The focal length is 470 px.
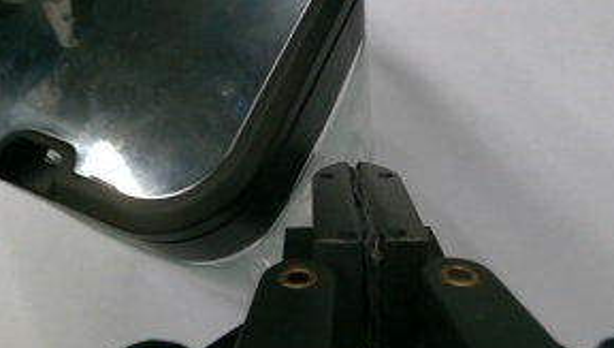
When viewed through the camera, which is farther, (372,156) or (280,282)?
(372,156)

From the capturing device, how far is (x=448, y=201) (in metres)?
0.155

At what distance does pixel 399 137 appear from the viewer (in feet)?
0.547

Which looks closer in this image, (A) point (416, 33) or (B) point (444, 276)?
(B) point (444, 276)

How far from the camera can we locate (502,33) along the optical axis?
179 millimetres

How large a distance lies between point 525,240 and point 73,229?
157 millimetres

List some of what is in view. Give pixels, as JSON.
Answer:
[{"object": "jar", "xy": [331, 114]}]

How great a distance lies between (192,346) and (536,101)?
0.476 feet

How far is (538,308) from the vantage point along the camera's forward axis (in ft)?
0.456

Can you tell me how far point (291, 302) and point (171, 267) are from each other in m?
0.105

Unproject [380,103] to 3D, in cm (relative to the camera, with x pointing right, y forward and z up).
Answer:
(2.8, 17.3, 2.6)

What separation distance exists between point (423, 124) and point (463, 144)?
0.052 ft

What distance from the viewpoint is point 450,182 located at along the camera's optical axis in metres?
0.158

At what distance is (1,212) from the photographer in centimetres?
17.6

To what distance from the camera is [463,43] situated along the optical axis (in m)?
0.179

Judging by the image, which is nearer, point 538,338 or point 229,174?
point 538,338

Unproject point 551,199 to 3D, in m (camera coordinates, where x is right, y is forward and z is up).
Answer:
(0.080, 0.151, -0.008)

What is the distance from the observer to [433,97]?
0.171 metres
